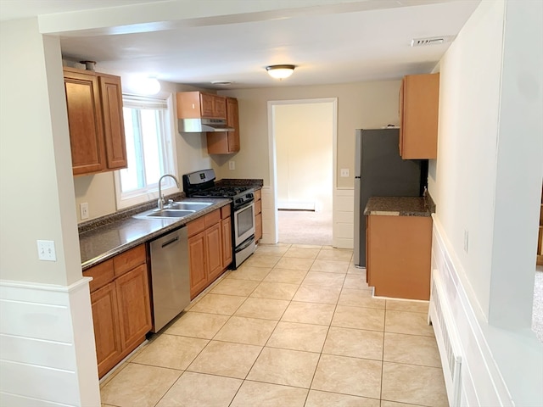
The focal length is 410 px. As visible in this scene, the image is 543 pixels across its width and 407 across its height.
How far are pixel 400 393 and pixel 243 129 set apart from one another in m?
4.23

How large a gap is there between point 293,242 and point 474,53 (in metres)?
4.36

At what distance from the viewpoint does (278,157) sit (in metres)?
8.59

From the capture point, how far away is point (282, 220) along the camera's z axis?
7.72 metres

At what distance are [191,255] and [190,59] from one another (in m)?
1.79

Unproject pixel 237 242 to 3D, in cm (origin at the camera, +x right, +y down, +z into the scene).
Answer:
(-41, 48, 500)

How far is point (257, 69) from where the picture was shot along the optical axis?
394cm

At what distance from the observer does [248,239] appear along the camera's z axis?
211 inches

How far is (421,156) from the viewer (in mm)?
3752

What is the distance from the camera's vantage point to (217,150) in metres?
5.60

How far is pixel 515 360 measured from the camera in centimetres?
137

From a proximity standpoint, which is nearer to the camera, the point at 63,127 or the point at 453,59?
the point at 63,127

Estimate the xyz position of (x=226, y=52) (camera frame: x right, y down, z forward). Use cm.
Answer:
(-34, -115, 310)

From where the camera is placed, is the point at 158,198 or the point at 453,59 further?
the point at 158,198

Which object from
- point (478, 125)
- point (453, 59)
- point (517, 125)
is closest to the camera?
point (517, 125)

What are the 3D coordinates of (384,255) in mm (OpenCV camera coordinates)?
(1098, 506, 3928)

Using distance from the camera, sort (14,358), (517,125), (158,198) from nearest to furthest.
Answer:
1. (517,125)
2. (14,358)
3. (158,198)

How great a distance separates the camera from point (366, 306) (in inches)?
152

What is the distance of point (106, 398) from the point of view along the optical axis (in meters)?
2.60

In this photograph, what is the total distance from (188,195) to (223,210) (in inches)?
26.4

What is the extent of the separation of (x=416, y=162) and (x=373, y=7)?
3.13 metres

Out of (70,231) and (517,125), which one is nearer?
(517,125)

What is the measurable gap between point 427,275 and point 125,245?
273cm
